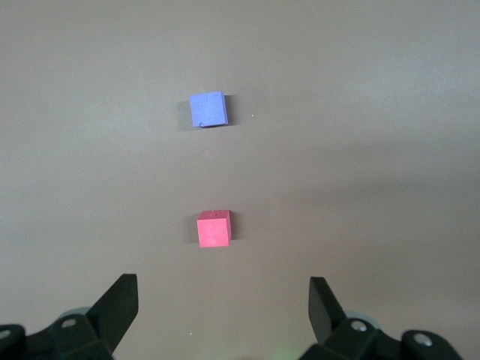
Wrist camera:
- width of the pinkish-red cube at 214,221?
- Somewhere near 6.4 centimeters.
- From the purple-blue cube at 208,109, how far is the pinkish-red cube at 214,221?
- Best guess: 21.9 centimeters.
- Tell me if the purple-blue cube at 208,109 is wider than 10 centimeters. True or false?
- false
- From the camera, how far is the pinkish-red cube at 214,221?
- Depth: 58.2 centimeters.
- i need the depth for the purple-blue cube at 208,109
- 54.2 centimeters or so.
